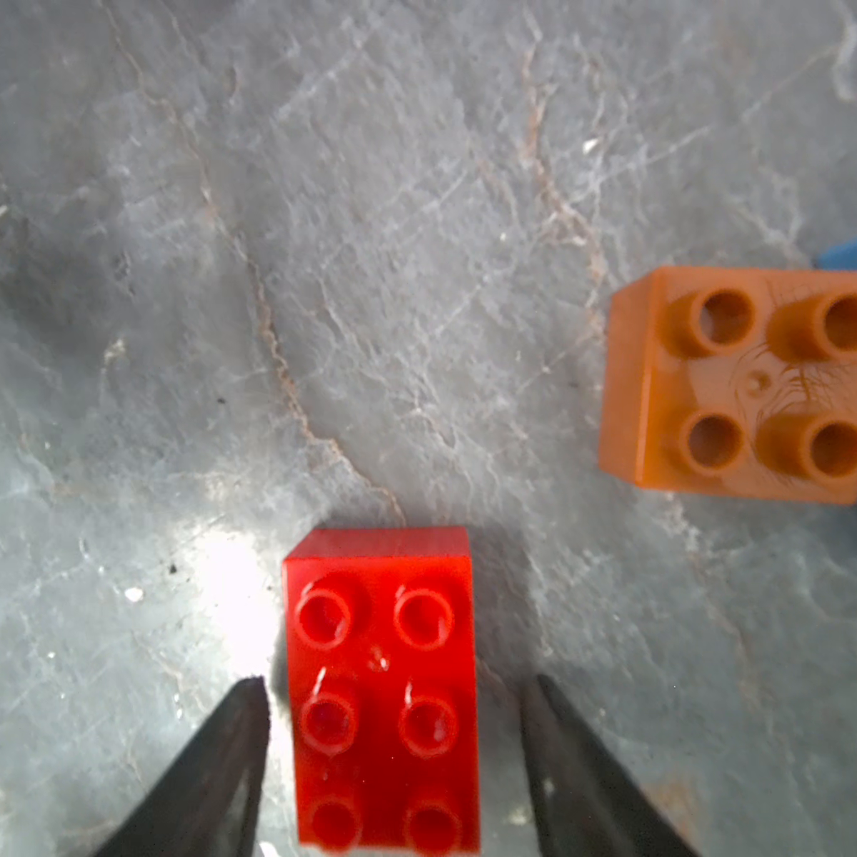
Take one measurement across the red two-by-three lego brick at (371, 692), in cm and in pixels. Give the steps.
Real size ≈ 3.1 cm
Edges: (289, 696), (476, 688)
Apparent size = √((476 − 289)² + (696 − 688)²) = 187 px
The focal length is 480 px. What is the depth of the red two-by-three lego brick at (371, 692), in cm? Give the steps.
Distance = focal length × real size ÷ apparent size = 480 × 3.1 ÷ 187 = 8.0 cm
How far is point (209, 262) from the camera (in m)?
0.099
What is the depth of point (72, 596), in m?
0.107
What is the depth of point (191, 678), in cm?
10.5
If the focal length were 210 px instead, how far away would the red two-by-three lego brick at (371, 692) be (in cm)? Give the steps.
Distance = focal length × real size ÷ apparent size = 210 × 3.1 ÷ 187 = 3.5 cm
